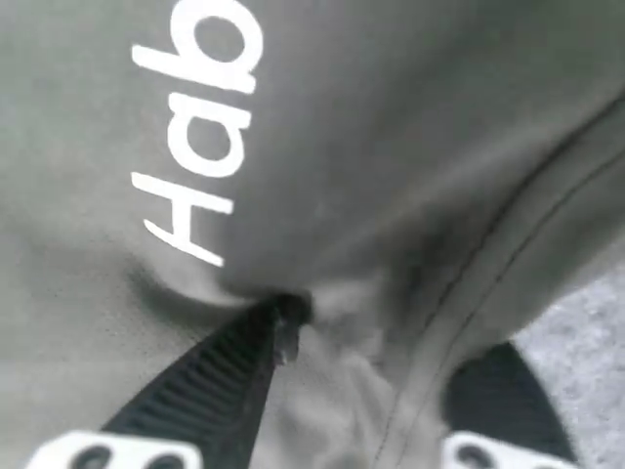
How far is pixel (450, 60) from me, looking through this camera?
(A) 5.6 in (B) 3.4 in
B
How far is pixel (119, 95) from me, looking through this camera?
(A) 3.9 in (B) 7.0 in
A
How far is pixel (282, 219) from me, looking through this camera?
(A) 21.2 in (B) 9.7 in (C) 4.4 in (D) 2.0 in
C
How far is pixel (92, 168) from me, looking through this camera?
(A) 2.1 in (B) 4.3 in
B
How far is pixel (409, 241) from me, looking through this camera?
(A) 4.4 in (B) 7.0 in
A
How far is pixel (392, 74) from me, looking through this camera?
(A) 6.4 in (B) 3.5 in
B
